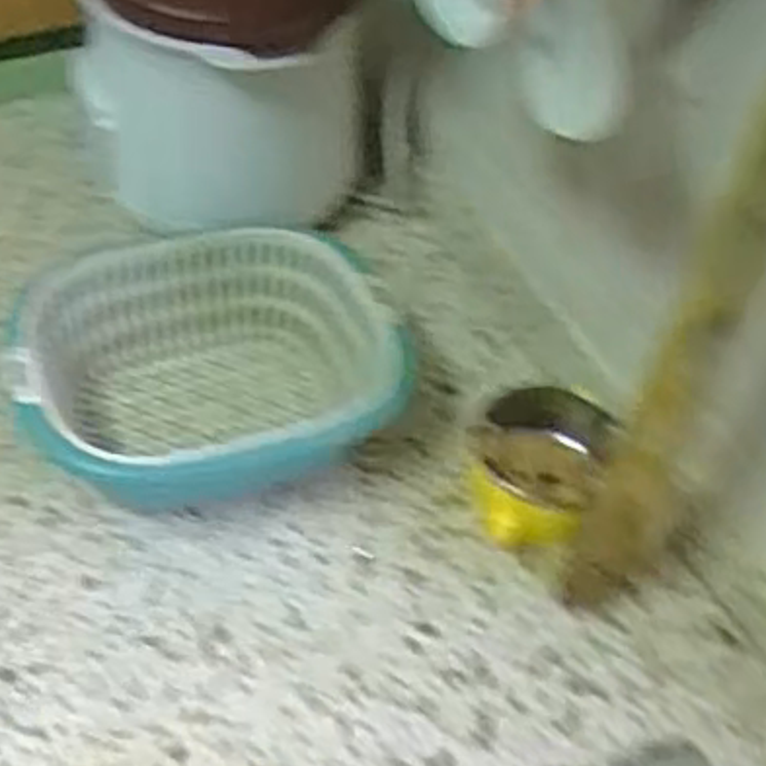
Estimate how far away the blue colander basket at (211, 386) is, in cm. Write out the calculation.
Edge pixels: (11, 409), (413, 331)
Physical size ~ 26.0 cm
Size in pixels = sqrt((413 - 11)**2 + (409 - 331)**2) = 409 px
Focal length ~ 1170 px
Depth = focal length * physical size / size in pixels = 1170 * 26.0 / 409 = 74.4 cm
